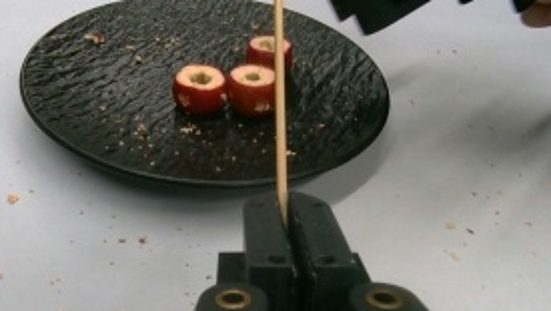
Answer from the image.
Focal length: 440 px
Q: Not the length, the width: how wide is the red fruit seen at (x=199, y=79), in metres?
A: Somewhere near 0.028 metres.
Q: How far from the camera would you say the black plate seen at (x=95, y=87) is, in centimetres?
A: It's about 24.6 centimetres away.
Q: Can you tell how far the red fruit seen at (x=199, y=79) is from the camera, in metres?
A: Roughly 0.244 metres.
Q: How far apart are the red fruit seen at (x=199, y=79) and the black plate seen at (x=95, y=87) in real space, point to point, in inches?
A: Estimated: 2.3 inches.
